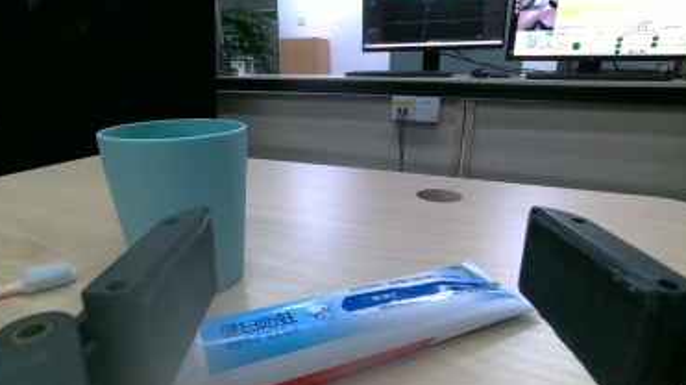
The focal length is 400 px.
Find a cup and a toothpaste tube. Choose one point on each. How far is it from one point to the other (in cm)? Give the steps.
Cup: pixel (174, 161), depth ~ 20.9 cm
Toothpaste tube: pixel (267, 350), depth ~ 16.0 cm
Gap in the image plane ~ 9.8 cm
Depth gap = 20.9 - 16.0 = 4.9 cm
Straight-line distance = sqrt(gap in the image plane**2 + depth gap**2) = sqrt(9.8**2 + 4.9**2) = 11.0 cm
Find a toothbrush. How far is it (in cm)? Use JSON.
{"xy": [50, 274], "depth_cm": 26.3}
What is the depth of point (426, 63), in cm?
182.6
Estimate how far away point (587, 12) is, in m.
1.42
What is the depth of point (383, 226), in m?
0.36
